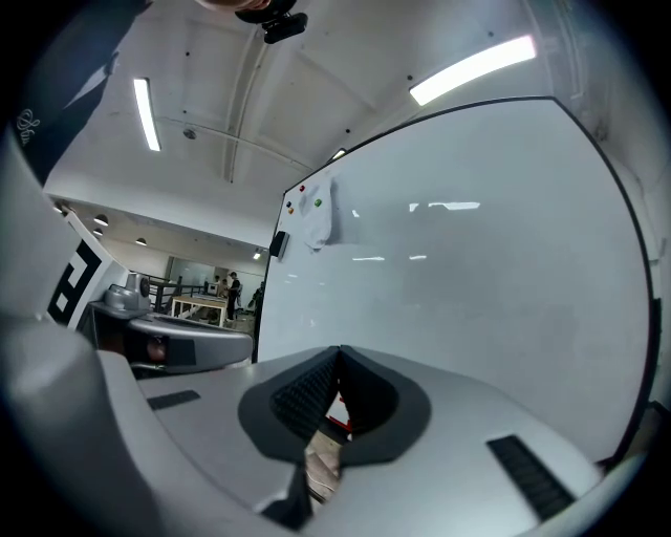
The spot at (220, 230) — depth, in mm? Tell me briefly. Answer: From the viewpoint of this photo, the spot at (220, 230) is 2708 mm away.
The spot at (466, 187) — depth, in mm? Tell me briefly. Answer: From the viewpoint of this photo, the spot at (466, 187) is 263 mm away.
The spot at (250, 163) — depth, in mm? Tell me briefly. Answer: From the viewpoint of this photo, the spot at (250, 163) is 2226 mm away.
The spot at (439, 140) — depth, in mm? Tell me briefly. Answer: From the viewpoint of this photo, the spot at (439, 140) is 314 mm away.
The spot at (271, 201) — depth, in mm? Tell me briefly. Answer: From the viewpoint of this photo, the spot at (271, 201) is 3217 mm away.
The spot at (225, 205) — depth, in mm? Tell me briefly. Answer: From the viewpoint of this photo, the spot at (225, 205) is 2711 mm away.
